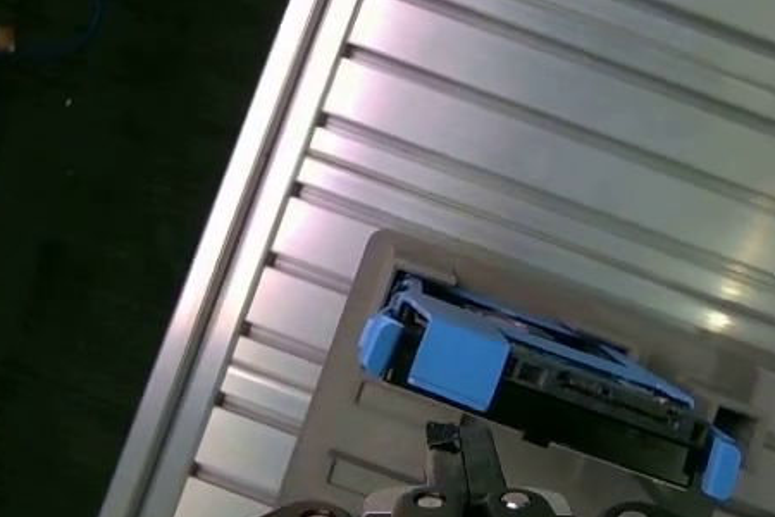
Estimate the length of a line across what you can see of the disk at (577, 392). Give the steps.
Real size: about 11.5 cm
Edge pixels: (372, 317), (739, 452)
Size in the image = sqrt((739 - 372)^2 + (452 - 317)^2) = 391 px
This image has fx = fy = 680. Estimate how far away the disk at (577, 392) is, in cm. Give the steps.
Distance from the camera = focal length * real size / size in the image = 680 * 11.5 / 391 = 20.0 cm
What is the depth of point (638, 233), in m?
0.365
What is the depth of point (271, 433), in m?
0.361
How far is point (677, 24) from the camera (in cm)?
36.8
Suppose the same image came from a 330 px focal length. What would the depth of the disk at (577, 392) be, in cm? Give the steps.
Distance from the camera = focal length * real size / size in the image = 330 * 11.5 / 391 = 9.7 cm
